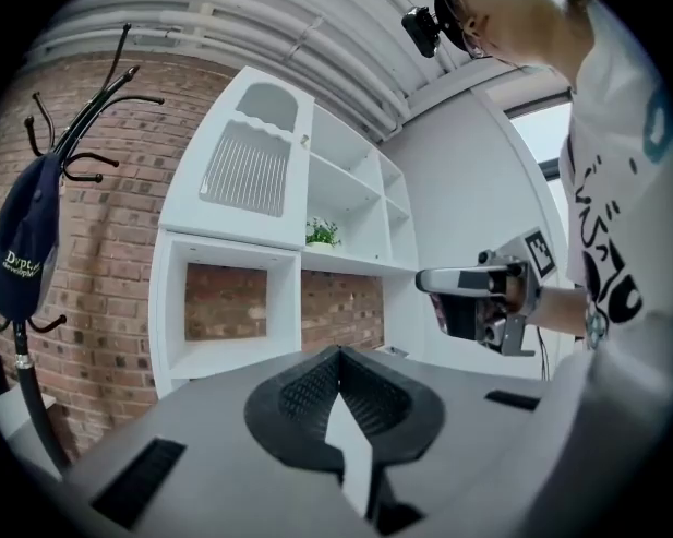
Query: How much distance separates the camera from the door at (251, 166), in inches? Format: JSON
Result: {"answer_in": 12.6}
Query: Determine whether point (319, 192) is located at a distance greater than 10 inches from the camera. Format: JSON
Result: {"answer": true}
Query: Give the depth of point (453, 314) relative to the camera. Answer in inches. Format: JSON
Result: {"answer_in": 7.3}
Query: dist the door at (251, 166) to point (453, 314), in inches? Format: JSON
Result: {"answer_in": 18.9}
Query: Estimate the depth separation of point (374, 194) relative to point (296, 126). Answer in inches. Format: JSON
Result: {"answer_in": 11.1}
